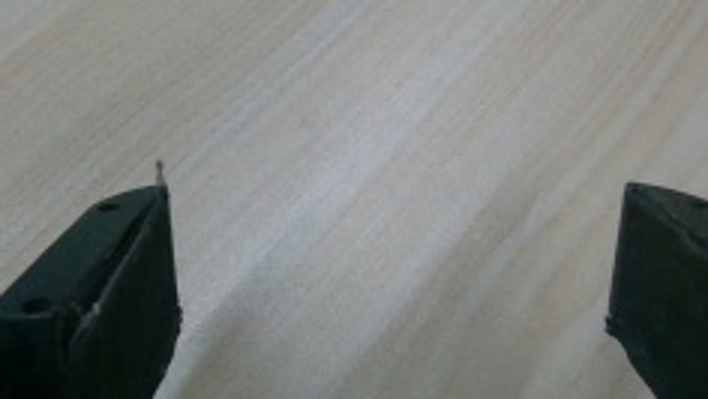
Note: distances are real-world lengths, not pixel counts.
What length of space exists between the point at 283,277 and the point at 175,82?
0.051 m

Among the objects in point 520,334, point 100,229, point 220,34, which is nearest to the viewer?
point 100,229

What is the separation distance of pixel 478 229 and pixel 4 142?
100 millimetres

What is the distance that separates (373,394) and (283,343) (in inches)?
0.73

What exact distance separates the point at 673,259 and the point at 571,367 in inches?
1.78

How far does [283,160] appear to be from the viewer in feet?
0.445

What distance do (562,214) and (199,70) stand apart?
8.4cm

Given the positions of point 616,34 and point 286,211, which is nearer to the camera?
point 286,211

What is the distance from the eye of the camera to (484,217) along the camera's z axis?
13.2 cm

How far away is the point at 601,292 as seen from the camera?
12.6cm

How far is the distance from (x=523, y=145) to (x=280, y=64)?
56mm

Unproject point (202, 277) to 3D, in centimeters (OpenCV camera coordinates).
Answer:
(-2.9, 1.5, 12.5)

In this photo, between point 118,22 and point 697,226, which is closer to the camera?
point 697,226

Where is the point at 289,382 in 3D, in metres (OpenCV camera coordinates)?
(-0.012, 0.033, 0.118)

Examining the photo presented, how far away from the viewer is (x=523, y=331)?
0.123 meters

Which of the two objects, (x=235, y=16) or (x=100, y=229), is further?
(x=235, y=16)

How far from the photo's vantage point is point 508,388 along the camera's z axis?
11.8 cm

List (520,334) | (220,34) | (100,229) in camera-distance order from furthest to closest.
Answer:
(220,34)
(520,334)
(100,229)

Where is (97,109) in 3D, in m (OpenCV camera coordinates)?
(-0.055, -0.020, 0.139)

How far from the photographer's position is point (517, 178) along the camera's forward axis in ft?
0.445

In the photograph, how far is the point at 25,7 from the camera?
0.150 metres

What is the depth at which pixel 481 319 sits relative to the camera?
123mm

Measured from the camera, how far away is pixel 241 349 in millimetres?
120
